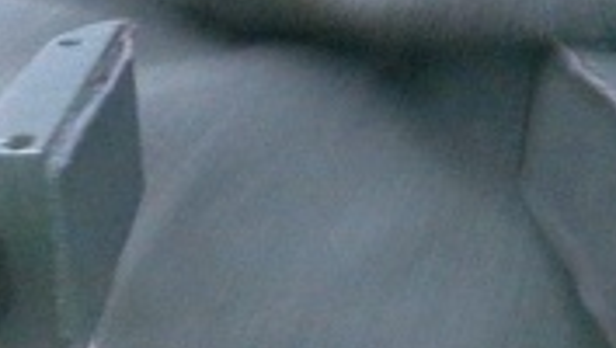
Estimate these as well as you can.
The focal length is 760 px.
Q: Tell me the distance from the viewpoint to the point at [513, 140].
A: approx. 136 mm
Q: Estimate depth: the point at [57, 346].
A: approx. 87 mm
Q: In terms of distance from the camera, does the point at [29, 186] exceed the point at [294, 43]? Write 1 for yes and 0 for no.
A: 0
